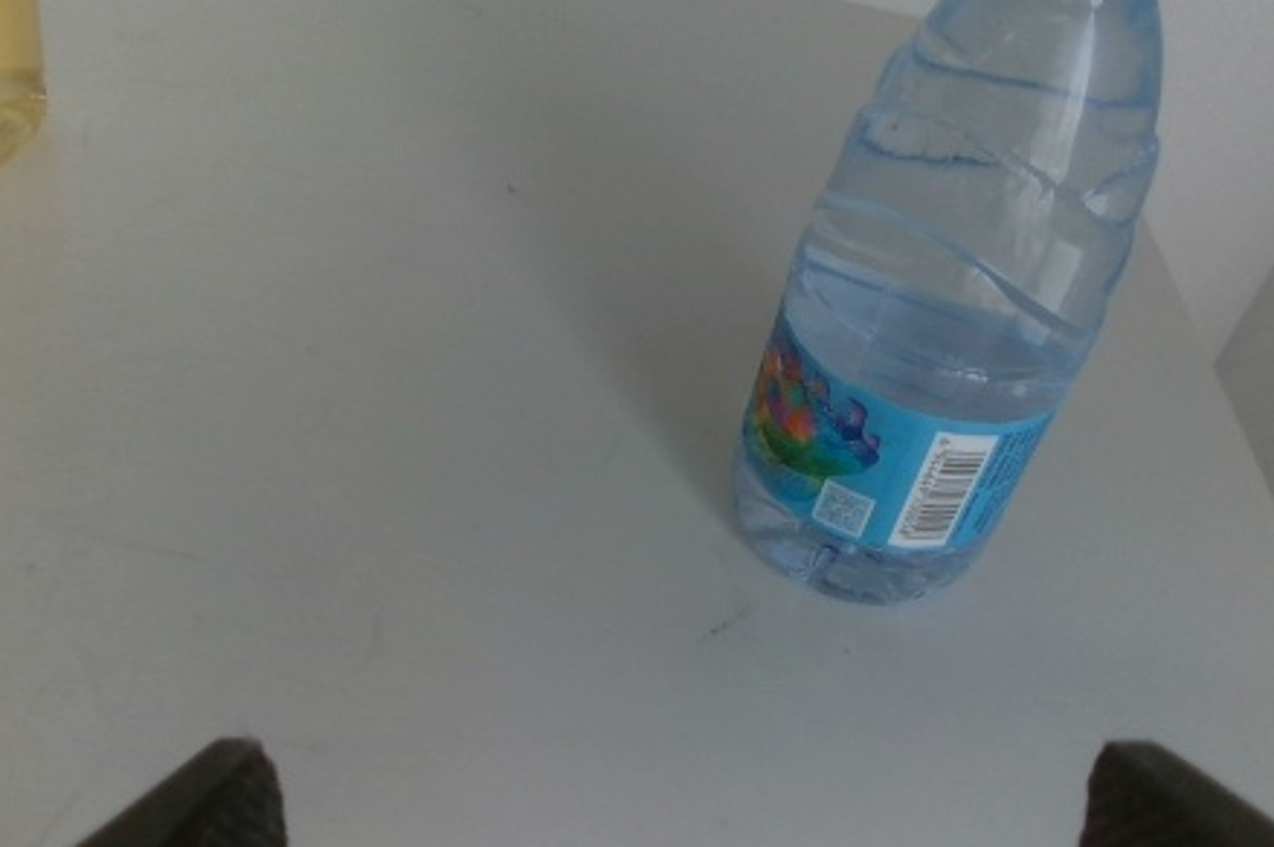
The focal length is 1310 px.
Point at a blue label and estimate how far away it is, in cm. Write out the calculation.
Pixel: (901, 477)
Endpoints: (749, 406), (1007, 495)
Span in the image = √((1007 - 749)² + (495 - 406)²) = 273 px
True span ≈ 5.9 cm
Depth = focal length × true span / span in the image = 1310 × 5.9 / 273 = 28.3 cm
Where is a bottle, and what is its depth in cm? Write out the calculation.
Pixel: (973, 221)
Endpoints: (821, 197), (1101, 317)
Span in the image = √((1101 - 821)² + (317 - 197)²) = 305 px
True span ≈ 6.1 cm
Depth = focal length × true span / span in the image = 1310 × 6.1 / 305 = 26.2 cm
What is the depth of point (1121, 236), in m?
0.255
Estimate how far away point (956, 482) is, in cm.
27.4
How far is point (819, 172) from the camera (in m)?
0.461
